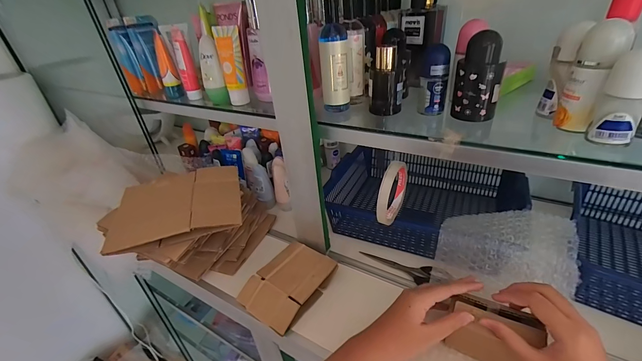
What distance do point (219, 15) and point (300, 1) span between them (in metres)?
0.249

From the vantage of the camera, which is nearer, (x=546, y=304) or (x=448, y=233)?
(x=546, y=304)

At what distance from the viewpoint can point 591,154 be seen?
0.316 meters

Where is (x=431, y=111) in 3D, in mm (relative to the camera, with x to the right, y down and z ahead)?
(150, -95, 404)

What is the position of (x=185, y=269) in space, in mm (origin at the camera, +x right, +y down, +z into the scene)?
(-233, 153, 508)

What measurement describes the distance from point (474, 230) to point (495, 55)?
9.32 inches

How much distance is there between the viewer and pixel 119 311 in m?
1.219

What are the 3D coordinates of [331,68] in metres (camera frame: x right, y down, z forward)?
(0.015, -0.161, 0.424)

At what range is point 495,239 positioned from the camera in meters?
0.416

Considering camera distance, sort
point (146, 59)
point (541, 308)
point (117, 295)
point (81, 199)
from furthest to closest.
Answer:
point (117, 295), point (81, 199), point (146, 59), point (541, 308)

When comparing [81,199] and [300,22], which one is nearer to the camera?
[300,22]

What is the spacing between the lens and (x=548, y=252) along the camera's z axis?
15.36 inches

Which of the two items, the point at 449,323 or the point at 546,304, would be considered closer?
the point at 546,304

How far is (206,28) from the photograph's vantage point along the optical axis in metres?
0.523

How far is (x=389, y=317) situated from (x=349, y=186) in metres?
0.334

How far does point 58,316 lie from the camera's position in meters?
1.029

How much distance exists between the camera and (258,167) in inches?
25.31

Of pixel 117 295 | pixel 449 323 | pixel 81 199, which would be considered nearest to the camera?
pixel 449 323

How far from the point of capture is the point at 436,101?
1.305ft

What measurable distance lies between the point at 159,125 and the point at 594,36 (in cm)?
112.8

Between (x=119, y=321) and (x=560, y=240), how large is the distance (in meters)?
1.540

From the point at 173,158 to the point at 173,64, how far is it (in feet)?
0.777

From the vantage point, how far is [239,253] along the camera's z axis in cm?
54.6
